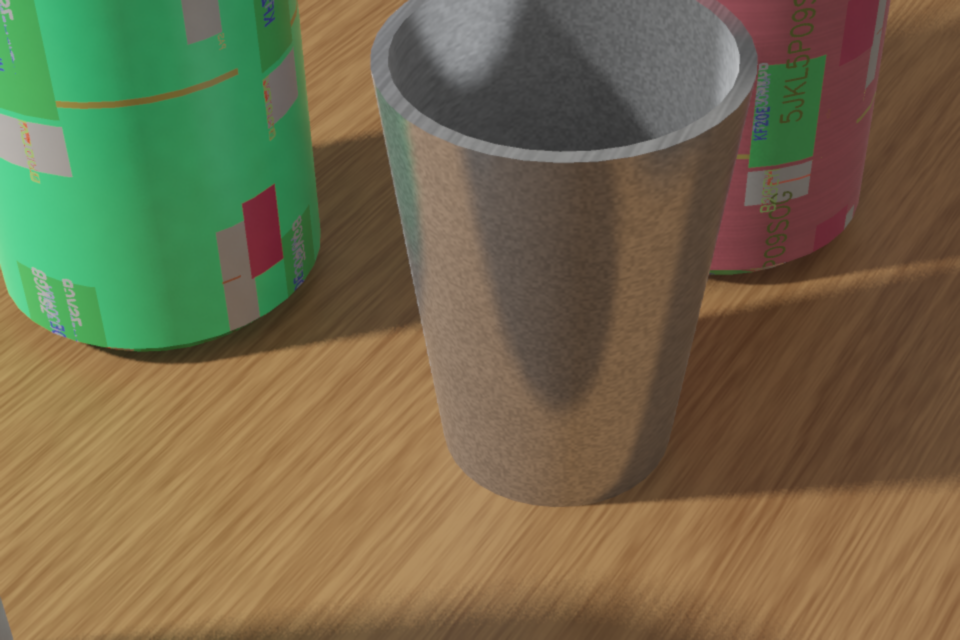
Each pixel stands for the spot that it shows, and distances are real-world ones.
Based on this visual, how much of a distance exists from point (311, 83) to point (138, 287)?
0.389 feet

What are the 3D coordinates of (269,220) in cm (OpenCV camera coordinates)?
(-4.4, -2.1, 34.6)

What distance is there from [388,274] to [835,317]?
0.100 metres

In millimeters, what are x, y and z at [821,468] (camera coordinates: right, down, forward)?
(67, 29, 327)

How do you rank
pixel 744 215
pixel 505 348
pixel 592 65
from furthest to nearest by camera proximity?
pixel 744 215 → pixel 592 65 → pixel 505 348

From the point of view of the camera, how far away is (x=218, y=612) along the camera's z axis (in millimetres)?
302

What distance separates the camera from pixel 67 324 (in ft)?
1.147

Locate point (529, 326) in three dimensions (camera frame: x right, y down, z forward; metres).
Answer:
(0.008, 0.001, 0.285)

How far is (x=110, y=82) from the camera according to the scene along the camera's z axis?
0.308 metres

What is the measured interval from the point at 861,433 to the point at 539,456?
0.070m

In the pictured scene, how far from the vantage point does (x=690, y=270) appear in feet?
0.945

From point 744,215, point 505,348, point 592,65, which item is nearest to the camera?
point 505,348

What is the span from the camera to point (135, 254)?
0.334 metres

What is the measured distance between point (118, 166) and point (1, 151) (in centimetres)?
2.5

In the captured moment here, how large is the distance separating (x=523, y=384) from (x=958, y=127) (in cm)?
17.7

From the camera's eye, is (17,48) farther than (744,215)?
No

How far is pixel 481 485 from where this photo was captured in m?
0.325

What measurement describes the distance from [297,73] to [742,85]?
0.106 m

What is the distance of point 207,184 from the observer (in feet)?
1.079

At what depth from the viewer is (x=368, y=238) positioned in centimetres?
38.8

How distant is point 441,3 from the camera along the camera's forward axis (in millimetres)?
299

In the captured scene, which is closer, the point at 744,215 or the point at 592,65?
the point at 592,65
